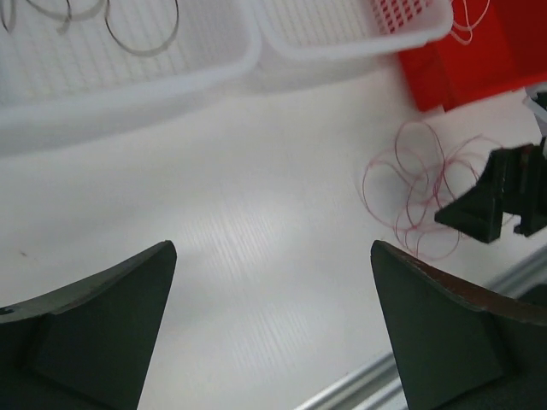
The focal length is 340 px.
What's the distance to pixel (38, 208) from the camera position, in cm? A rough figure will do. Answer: 33 cm
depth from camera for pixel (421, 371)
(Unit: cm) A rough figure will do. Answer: 10 cm
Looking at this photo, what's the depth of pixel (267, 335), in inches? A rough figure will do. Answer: 15 in
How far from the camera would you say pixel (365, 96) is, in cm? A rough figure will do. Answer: 47 cm
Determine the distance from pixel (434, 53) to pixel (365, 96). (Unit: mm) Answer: 105 mm
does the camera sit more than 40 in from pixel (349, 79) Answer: no
